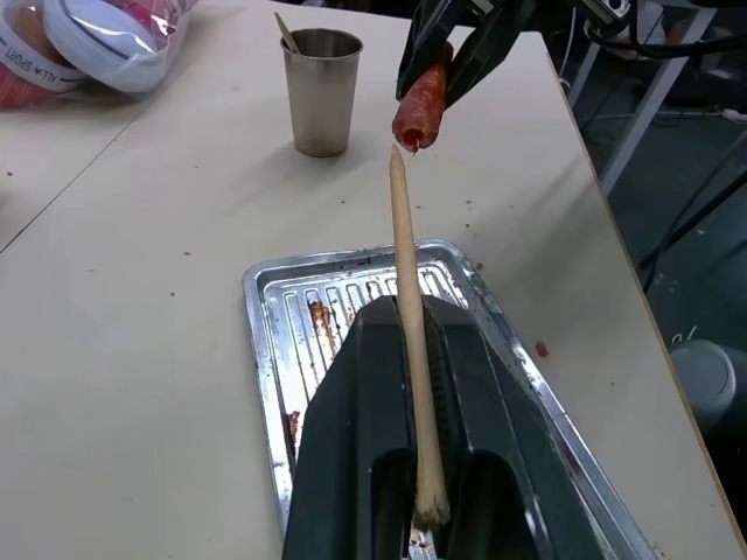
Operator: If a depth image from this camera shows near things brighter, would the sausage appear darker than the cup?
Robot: no
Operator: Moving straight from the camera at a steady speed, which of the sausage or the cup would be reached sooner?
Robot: the sausage
